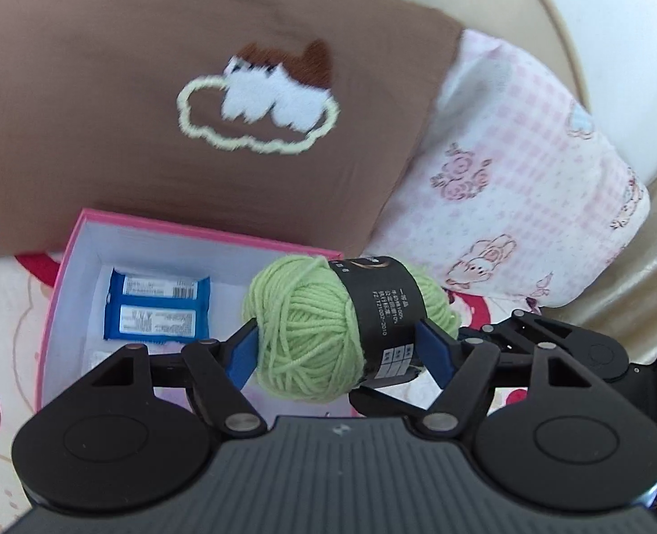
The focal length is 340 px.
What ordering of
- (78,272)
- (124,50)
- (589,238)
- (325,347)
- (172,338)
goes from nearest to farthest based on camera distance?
(325,347) < (124,50) < (78,272) < (172,338) < (589,238)

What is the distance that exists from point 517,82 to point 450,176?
0.15 metres

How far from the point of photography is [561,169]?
1.284 ft

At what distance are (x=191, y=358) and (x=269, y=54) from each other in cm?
27.9

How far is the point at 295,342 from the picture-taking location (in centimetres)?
13.8

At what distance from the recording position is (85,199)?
276 millimetres

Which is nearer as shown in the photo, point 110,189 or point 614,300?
point 110,189

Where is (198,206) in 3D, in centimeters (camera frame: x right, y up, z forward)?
(-13.5, 6.1, 32.6)

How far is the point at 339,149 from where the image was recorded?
325 millimetres

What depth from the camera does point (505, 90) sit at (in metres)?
0.31

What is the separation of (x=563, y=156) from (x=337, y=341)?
17.54 inches

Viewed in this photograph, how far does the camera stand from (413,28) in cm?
26.8

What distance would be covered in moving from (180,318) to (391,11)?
39.4 centimetres

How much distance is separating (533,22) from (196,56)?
0.42 metres

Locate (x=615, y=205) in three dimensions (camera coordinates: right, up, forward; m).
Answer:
(0.536, 0.105, 0.448)

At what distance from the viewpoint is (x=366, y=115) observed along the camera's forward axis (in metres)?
0.31

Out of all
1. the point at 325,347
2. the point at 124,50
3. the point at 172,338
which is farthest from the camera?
the point at 172,338

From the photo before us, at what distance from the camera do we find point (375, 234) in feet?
1.59

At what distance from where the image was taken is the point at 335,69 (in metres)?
0.28

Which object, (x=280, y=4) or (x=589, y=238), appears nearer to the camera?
(x=280, y=4)

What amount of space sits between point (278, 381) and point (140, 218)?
0.864 ft

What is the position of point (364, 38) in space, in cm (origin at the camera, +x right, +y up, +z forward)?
(3.3, 21.7, 26.6)

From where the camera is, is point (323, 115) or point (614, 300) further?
point (614, 300)
